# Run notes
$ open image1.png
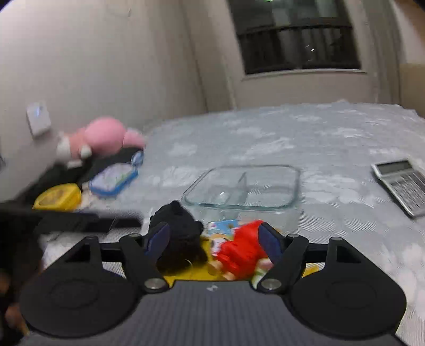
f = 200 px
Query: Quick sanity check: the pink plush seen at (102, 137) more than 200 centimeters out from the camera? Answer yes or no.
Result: No.
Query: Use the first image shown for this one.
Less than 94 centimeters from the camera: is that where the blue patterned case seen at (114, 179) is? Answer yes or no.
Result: Yes.
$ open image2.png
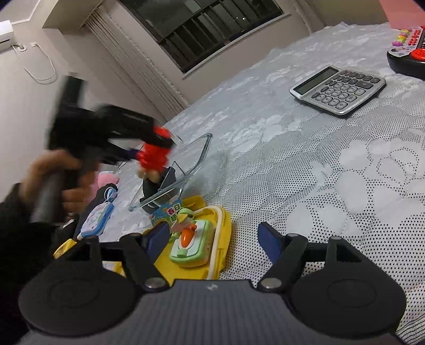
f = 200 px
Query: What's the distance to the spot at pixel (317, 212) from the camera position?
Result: It's roughly 16.4 centimeters from the lens.
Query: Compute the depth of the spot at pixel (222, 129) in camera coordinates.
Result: Roughly 50.8 centimeters.
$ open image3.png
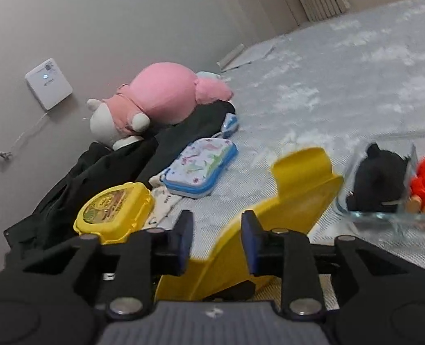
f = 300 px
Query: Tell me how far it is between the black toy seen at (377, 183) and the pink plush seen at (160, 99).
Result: 75.3 centimeters or so.
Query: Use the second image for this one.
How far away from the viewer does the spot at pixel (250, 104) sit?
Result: 53.0 centimeters.
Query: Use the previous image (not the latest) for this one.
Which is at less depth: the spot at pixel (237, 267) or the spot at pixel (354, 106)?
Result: The spot at pixel (237, 267) is closest.
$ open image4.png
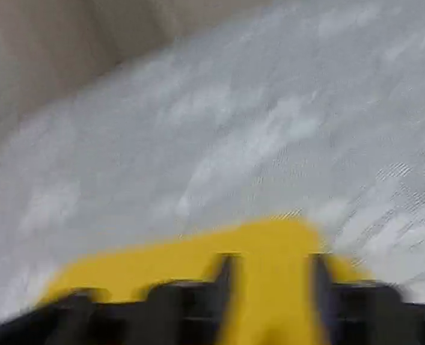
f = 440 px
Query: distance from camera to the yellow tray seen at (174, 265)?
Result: Roughly 24.5 centimeters.
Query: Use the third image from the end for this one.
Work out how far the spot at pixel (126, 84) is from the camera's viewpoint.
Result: Close to 199.8 centimeters.
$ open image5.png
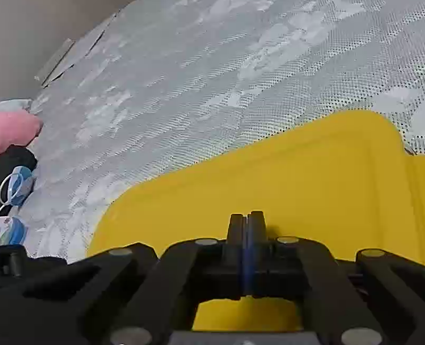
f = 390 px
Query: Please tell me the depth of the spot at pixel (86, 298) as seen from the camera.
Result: Looks like 7.2 centimeters.
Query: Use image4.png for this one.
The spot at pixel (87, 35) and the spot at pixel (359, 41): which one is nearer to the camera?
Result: That's the spot at pixel (359, 41).
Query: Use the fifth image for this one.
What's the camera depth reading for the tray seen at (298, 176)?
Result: It's 16.9 centimeters away.
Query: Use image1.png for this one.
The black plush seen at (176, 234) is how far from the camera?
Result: Roughly 22.9 centimeters from the viewpoint.
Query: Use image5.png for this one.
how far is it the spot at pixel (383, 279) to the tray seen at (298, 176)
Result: That's roughly 9.6 centimeters.
